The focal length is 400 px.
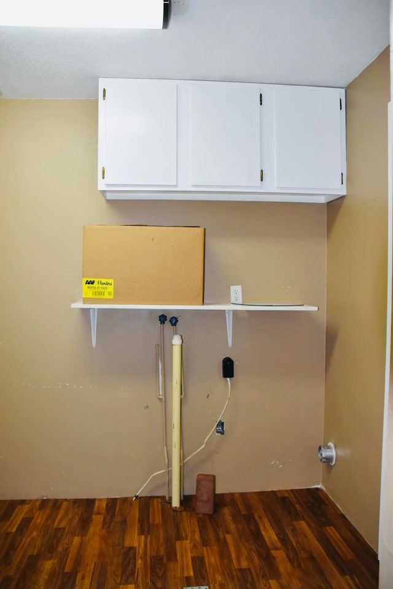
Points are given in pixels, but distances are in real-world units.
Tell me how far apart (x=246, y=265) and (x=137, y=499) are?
1560 mm

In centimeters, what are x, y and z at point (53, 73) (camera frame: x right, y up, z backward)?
(-74, 114, -208)

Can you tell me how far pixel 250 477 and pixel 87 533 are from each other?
1.00 metres

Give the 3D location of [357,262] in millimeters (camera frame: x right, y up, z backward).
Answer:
(850, 171, -2127)

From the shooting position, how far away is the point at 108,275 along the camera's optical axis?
2125 mm

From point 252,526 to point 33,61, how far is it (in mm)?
2610

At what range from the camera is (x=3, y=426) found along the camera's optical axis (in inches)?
94.7

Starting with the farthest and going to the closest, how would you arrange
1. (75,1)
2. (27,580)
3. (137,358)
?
(137,358) > (27,580) > (75,1)

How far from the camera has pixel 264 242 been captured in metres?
2.48

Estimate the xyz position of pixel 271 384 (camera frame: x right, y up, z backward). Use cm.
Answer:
(47, -57, -251)

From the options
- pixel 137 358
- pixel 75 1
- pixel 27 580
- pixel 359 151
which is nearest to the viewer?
pixel 75 1

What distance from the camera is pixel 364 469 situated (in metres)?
2.04

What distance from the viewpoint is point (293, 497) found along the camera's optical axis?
2.44 metres

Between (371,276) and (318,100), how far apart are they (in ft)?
3.29

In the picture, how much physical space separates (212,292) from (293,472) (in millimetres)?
1250

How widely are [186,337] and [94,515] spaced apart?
112cm

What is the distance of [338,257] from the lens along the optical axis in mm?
2348

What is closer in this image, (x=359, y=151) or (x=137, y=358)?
(x=359, y=151)

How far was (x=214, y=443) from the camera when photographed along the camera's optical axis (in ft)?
8.17

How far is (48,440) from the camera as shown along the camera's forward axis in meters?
2.42

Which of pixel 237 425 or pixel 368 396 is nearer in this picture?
pixel 368 396

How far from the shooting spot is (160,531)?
2.09 metres

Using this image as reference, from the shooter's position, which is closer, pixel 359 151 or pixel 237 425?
pixel 359 151
